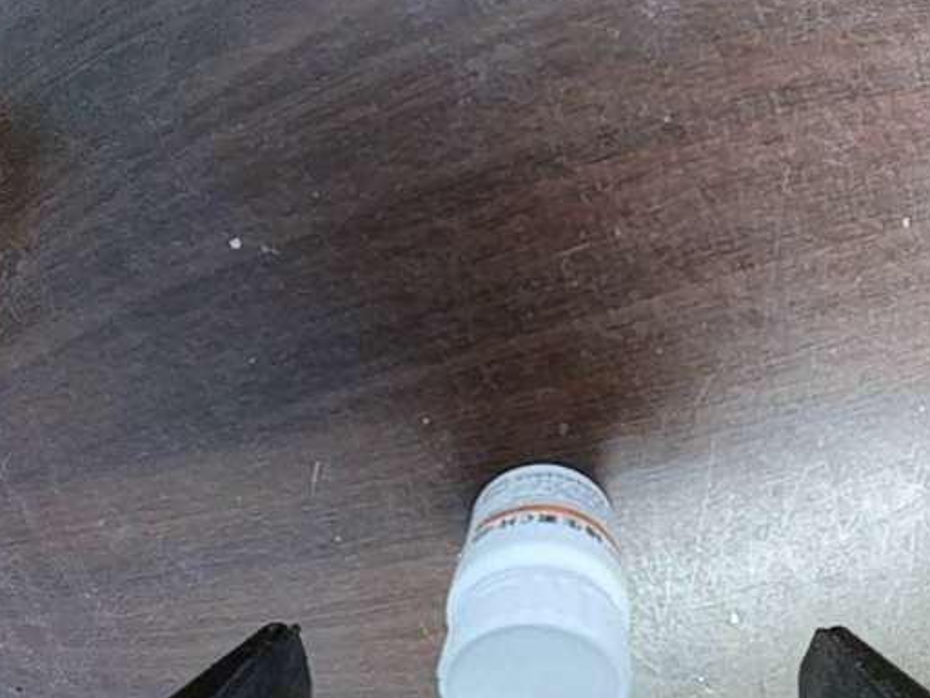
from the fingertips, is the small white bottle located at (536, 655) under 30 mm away Yes
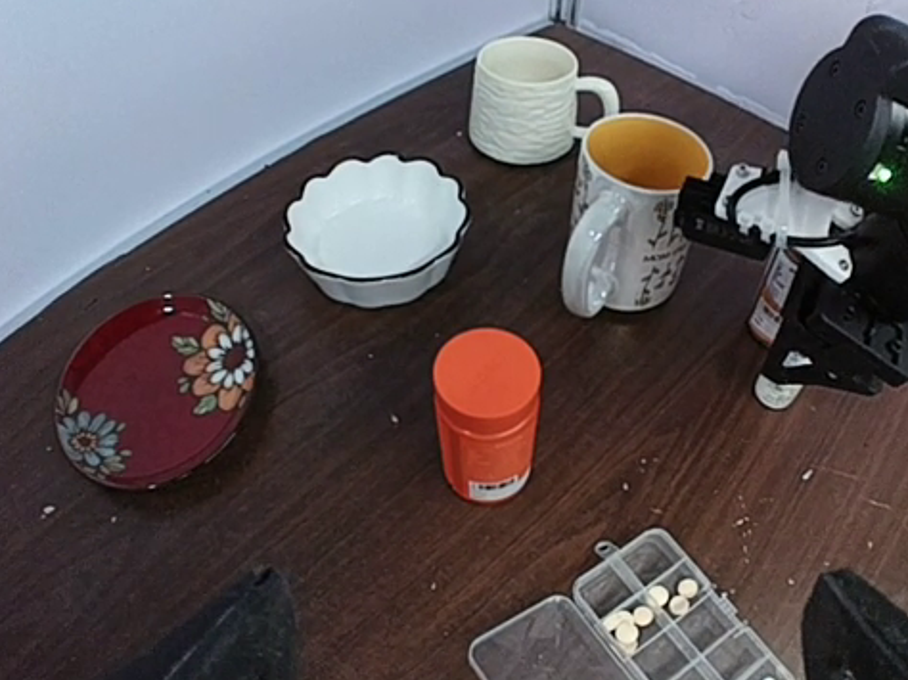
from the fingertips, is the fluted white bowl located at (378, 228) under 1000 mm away Yes
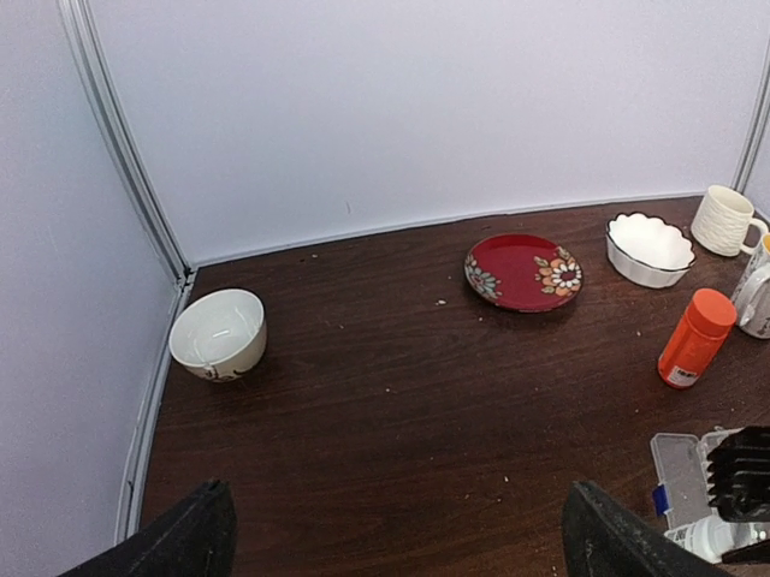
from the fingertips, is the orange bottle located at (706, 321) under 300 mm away No
